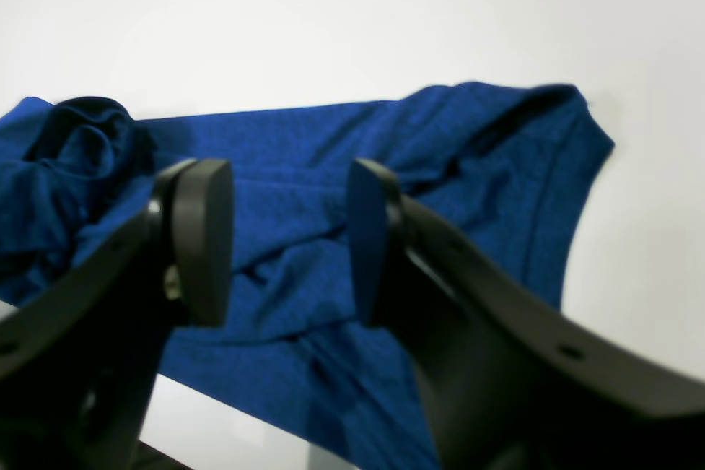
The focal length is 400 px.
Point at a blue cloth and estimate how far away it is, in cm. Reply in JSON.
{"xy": [496, 151], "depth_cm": 18.2}
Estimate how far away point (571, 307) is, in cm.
16.9
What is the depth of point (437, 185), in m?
0.193
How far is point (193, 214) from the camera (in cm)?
8.2
